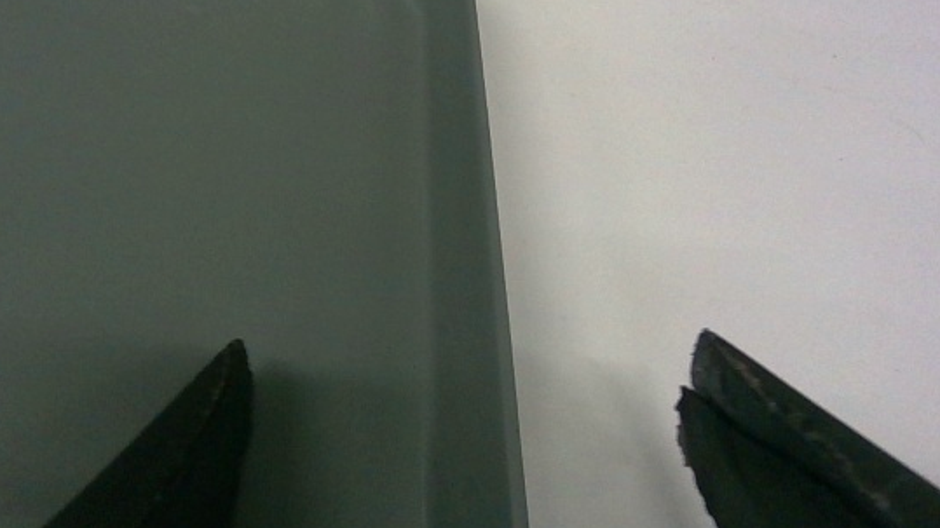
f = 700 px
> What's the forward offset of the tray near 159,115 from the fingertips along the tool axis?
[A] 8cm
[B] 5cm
B
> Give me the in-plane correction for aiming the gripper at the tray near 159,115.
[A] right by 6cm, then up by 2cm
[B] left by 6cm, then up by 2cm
B
